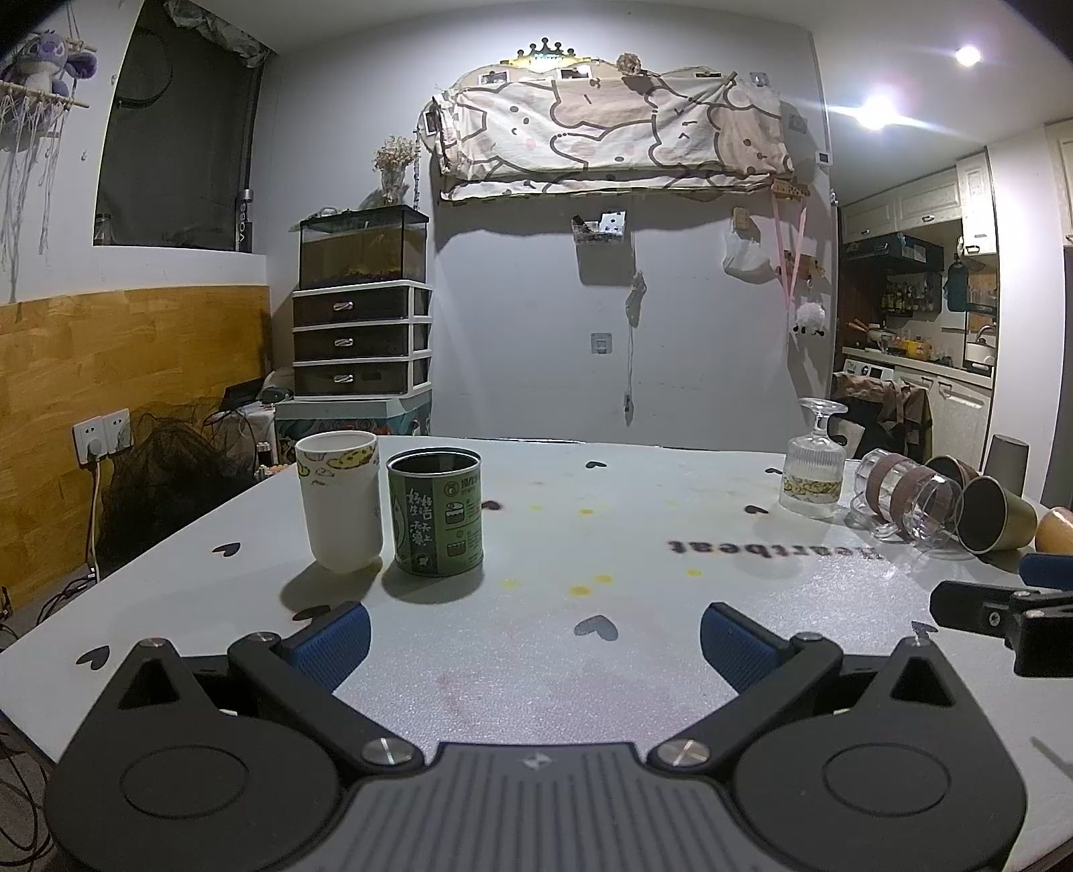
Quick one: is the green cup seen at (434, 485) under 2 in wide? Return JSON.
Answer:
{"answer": false}
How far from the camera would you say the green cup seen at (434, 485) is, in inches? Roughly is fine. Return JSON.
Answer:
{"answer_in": 14}
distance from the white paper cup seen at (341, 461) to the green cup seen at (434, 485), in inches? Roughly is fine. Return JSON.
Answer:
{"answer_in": 3}
